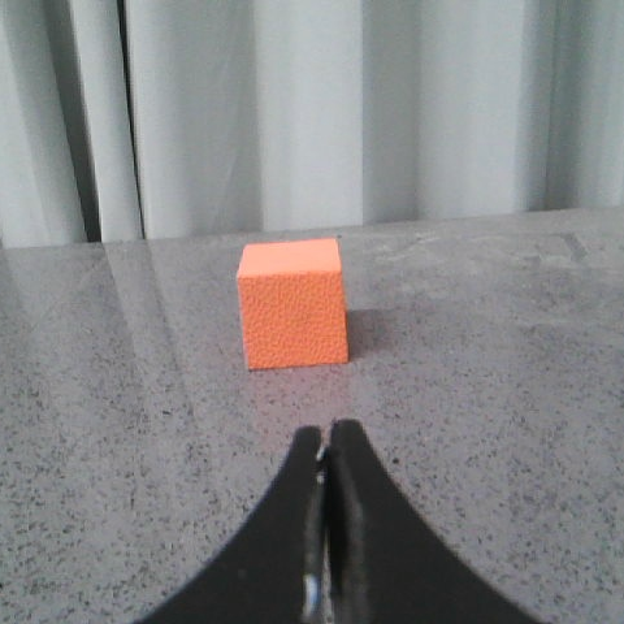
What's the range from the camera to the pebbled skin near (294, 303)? 36 cm.
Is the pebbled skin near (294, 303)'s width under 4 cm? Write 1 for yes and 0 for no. 0
